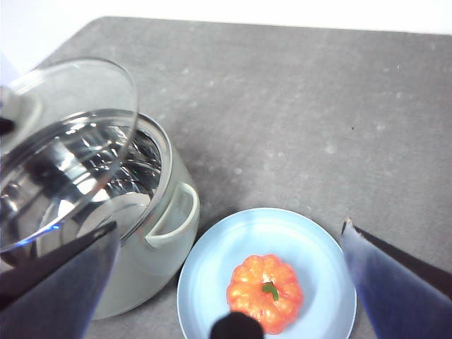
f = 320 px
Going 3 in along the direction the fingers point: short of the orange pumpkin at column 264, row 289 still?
Yes
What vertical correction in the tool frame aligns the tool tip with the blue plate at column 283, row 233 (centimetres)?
The gripper's vertical error to the blue plate at column 283, row 233, expressed in its own frame, is 15.4 cm down.
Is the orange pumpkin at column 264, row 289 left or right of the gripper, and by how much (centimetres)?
My estimate is 3.3 cm to the right.
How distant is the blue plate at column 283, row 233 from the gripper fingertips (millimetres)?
The fingertips are 290 mm from the blue plate at column 283, row 233.
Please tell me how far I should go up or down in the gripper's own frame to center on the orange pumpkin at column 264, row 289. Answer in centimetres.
The up/down move of the end effector in its own frame that lines it up with the orange pumpkin at column 264, row 289 is 15.6 cm down.
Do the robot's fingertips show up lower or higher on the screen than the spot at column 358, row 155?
In the frame, the robot's fingertips appear lower than the spot at column 358, row 155.
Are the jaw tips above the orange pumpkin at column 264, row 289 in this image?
Yes.
